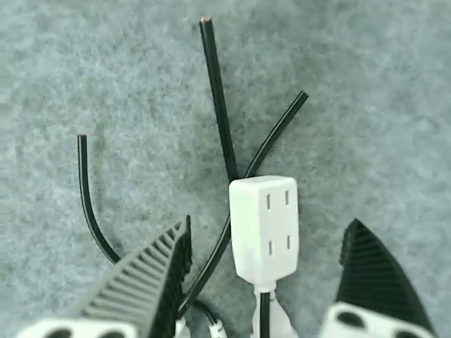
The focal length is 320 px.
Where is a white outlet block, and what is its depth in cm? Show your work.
Location: (262, 212)
Opposite edges: (231, 235), (298, 232)
Size in the image = √((298 − 231)² + (235 − 232)²) = 67 px
True size ≈ 2.9 cm
Distance = focal length × true size ÷ size in the image = 320 × 2.9 ÷ 67 = 13.9 cm
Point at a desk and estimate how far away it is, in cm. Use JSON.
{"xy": [78, 63], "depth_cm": 14.2}
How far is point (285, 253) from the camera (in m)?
0.135
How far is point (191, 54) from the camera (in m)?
0.147
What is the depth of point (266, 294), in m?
0.136
